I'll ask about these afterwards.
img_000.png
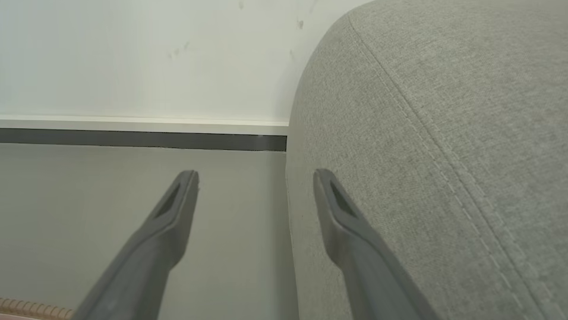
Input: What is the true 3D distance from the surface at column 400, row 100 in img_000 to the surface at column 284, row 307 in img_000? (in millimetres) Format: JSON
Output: {"estimate_mm": 317}
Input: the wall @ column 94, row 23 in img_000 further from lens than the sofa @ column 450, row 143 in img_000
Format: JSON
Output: {"estimate": true}
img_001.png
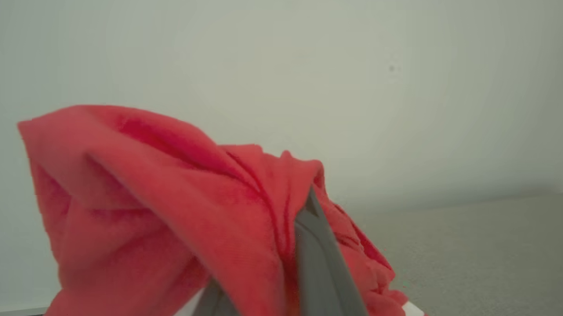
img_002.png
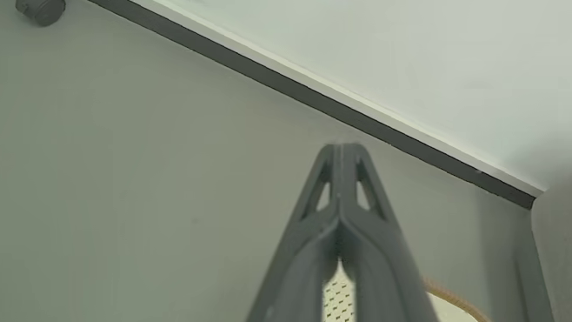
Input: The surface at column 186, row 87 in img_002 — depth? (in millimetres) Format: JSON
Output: {"estimate_mm": 733}
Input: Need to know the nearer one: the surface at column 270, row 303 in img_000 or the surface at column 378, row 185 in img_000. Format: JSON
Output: {"estimate": "surface at column 378, row 185 in img_000"}
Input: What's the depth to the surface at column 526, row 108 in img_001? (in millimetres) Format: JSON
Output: {"estimate_mm": 471}
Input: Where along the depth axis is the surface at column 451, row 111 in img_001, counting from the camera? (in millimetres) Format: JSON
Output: {"estimate_mm": 456}
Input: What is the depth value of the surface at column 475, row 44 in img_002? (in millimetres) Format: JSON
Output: {"estimate_mm": 655}
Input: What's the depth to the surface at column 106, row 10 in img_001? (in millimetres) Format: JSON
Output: {"estimate_mm": 318}
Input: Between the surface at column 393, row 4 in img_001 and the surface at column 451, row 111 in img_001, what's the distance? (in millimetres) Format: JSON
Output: {"estimate_mm": 207}
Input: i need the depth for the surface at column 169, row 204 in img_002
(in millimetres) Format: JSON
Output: {"estimate_mm": 591}
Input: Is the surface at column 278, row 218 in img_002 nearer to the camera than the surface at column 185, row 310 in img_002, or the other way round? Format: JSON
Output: {"estimate": "surface at column 185, row 310 in img_002"}
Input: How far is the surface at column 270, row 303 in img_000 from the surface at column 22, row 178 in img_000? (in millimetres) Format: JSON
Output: {"estimate_mm": 499}
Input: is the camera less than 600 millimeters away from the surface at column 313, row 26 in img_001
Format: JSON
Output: {"estimate": true}
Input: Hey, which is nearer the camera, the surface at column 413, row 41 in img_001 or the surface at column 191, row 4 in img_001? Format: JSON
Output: {"estimate": "surface at column 191, row 4 in img_001"}
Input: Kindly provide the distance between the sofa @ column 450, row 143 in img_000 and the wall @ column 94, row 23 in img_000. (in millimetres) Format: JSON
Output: {"estimate_mm": 506}
